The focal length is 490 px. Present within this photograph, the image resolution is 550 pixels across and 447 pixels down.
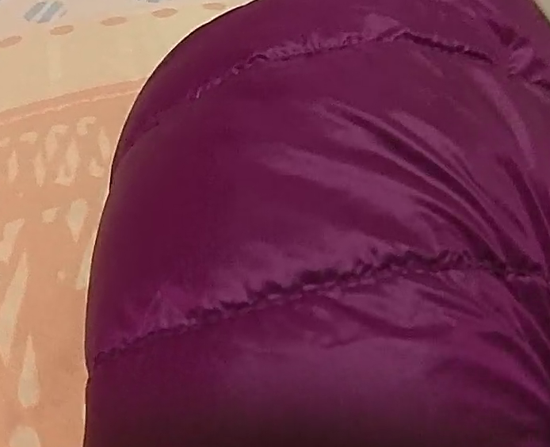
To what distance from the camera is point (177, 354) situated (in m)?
0.073

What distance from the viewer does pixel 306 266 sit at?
7.5 cm

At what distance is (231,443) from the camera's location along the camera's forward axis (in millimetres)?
64

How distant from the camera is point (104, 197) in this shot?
17.9 cm

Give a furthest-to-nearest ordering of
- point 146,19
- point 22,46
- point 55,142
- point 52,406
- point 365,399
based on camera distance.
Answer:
1. point 146,19
2. point 22,46
3. point 55,142
4. point 52,406
5. point 365,399

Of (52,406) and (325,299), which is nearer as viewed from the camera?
(325,299)

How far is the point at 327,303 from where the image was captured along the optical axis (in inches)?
2.85

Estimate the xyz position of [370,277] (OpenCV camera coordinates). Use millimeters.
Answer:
(15, 8, 75)

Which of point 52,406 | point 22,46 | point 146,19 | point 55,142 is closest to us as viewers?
point 52,406

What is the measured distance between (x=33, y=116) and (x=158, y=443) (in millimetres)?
183

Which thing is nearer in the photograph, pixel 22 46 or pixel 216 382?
pixel 216 382

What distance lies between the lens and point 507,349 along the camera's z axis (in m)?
0.074

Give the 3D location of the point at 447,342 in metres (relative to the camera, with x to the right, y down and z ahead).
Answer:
(0.027, 0.018, 0.071)

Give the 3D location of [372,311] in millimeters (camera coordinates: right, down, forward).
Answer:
(15, 13, 72)

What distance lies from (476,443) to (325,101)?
0.065m

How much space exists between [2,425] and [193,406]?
0.087 meters

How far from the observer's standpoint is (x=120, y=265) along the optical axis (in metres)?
0.086

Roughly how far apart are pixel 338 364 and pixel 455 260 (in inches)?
1.14

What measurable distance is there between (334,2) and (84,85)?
0.162 m

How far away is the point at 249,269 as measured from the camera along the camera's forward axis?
0.247 feet

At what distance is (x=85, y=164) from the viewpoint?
188 mm

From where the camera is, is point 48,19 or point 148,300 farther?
point 48,19
